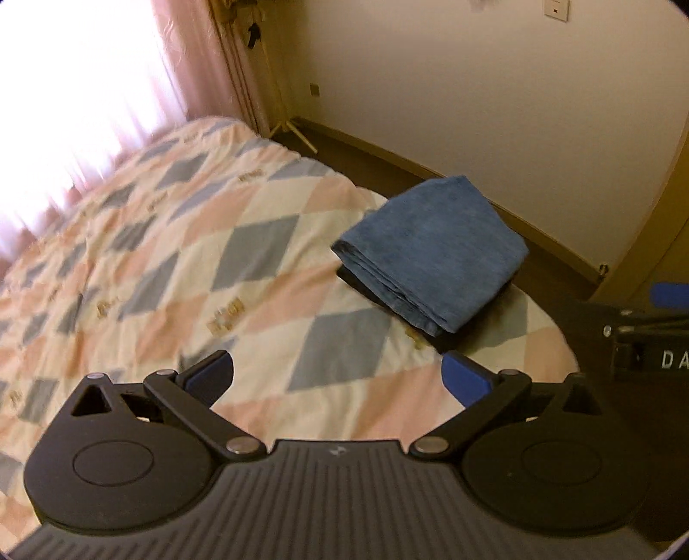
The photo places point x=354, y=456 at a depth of 5.8 cm.
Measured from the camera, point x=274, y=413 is 45.0 cm away.
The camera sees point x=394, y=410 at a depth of 43.4 cm.
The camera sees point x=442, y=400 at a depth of 41.9 cm.
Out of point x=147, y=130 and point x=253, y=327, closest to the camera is point x=253, y=327.
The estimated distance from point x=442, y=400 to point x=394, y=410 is 7.1 cm.
